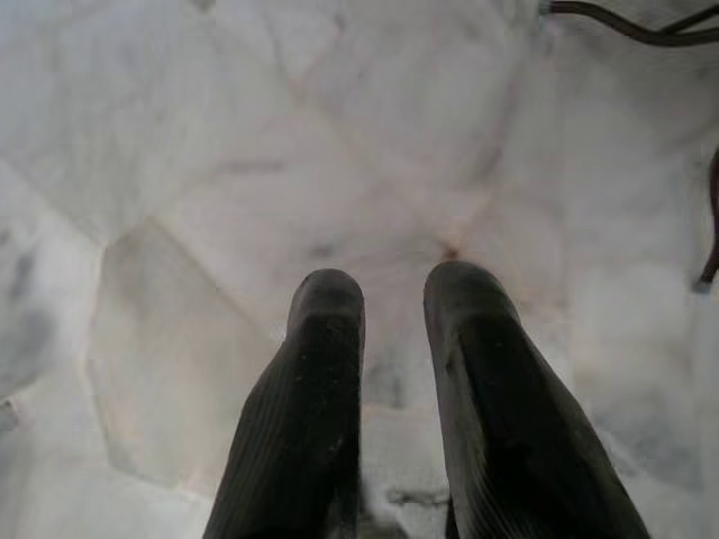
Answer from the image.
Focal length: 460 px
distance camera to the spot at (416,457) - 69.1 cm
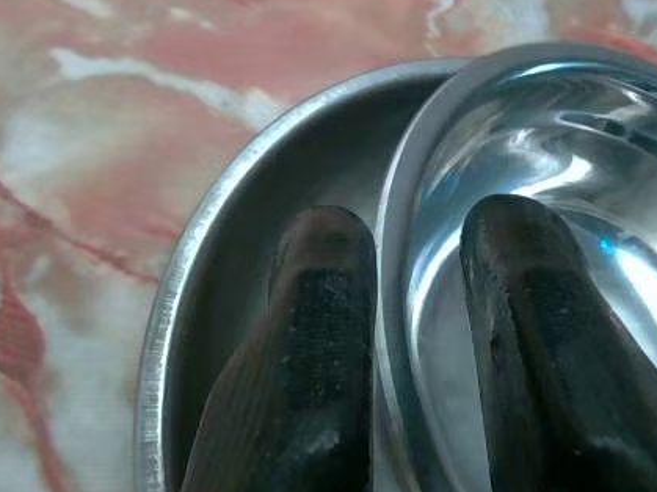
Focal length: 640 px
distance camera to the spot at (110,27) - 20.1 cm
